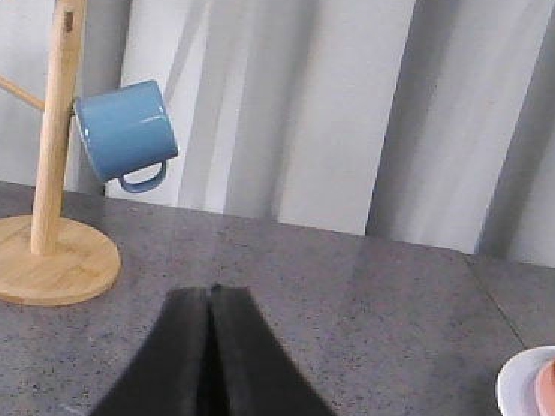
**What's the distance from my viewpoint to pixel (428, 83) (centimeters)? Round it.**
About 74 cm from the camera.

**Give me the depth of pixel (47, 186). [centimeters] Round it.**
I'd estimate 58 cm.

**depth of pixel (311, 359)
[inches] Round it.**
Roughly 23 in.

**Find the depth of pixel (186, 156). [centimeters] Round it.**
Roughly 73 cm from the viewpoint.

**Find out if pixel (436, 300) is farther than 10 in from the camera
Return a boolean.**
True

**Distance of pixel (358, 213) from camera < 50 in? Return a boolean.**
True

